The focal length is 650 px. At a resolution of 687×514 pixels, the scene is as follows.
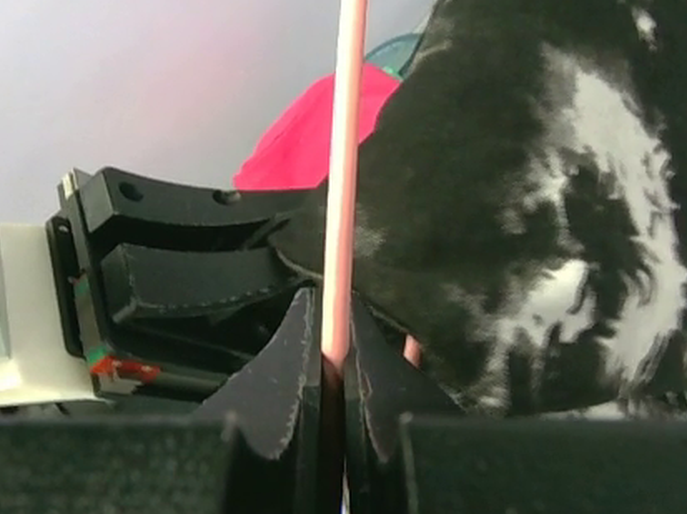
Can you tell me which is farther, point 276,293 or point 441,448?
point 276,293

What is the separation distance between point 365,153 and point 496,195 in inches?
1.60

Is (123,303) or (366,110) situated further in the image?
(366,110)

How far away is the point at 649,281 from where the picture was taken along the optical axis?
0.20 m

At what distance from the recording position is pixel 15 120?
737 millimetres

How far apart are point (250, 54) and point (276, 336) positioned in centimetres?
83.6

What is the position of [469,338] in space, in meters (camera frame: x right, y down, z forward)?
(0.034, 0.022, 0.175)

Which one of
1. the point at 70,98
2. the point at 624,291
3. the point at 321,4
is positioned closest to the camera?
the point at 624,291

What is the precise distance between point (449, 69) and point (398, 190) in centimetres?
4.3

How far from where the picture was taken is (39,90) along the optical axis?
2.419 feet

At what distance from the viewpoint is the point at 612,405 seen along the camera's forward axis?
0.19 meters

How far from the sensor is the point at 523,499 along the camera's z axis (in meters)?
0.03

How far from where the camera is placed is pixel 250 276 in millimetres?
198

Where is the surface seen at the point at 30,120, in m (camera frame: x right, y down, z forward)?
(-0.365, -0.159, 0.747)

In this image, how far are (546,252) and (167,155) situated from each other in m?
0.77

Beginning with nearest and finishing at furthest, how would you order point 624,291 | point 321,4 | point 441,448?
point 441,448 < point 624,291 < point 321,4

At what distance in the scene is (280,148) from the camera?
829mm

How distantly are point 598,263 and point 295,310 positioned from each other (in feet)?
0.35

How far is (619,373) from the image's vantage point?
192 mm

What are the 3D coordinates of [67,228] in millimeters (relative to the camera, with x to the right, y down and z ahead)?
(-85, -9, 200)

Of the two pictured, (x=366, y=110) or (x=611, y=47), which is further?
(x=366, y=110)

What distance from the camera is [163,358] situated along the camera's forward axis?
0.595 ft

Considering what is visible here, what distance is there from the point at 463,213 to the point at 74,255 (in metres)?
0.12
